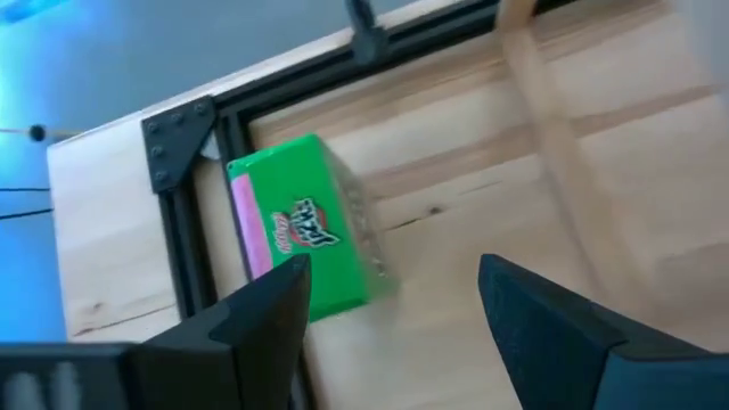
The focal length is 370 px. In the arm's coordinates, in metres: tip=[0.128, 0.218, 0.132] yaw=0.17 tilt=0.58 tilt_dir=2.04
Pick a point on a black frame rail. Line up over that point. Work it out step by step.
Black frame rail: at (182, 216)
Where the gripper would land: (424, 279)
Error right in the image ≈ -0.175 m
Error up in the image ≈ 0.045 m
Image right, in the arm's axes = (cos(yaw), sin(yaw)) = (cos(0.17), sin(0.17)) = (0.986, 0.169)
Image up, in the arm's axes = (-sin(yaw), cos(yaw)) = (-0.169, 0.986)
Move = error right · image right + error up · image up = -0.175 · (0.986, 0.169) + 0.045 · (-0.169, 0.986) = (-0.180, 0.015) m
Target = tip + move = (0.128, 0.218) + (-0.180, 0.015) = (-0.052, 0.233) m
Distance to move = √((-0.180)² + 0.015²) = 0.181 m
Already lined up (within 0.02 m)? 0.181 ≥ 0.02, so no
